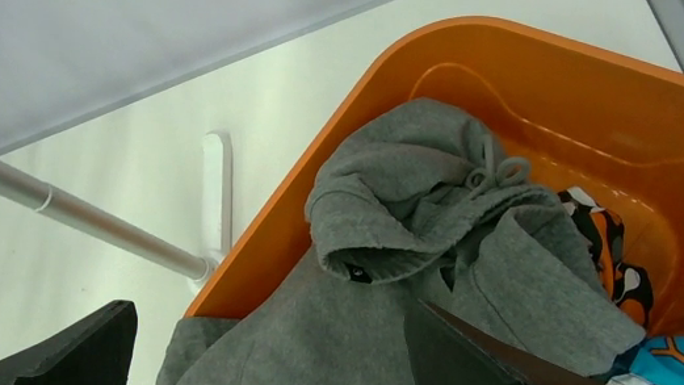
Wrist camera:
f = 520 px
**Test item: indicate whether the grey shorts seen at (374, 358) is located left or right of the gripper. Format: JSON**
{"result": "right"}

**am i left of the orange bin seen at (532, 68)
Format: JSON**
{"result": true}

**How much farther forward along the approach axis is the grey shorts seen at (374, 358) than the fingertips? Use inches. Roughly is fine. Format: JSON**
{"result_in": 3}

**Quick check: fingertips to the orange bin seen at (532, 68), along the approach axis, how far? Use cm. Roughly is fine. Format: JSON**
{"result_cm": 27}

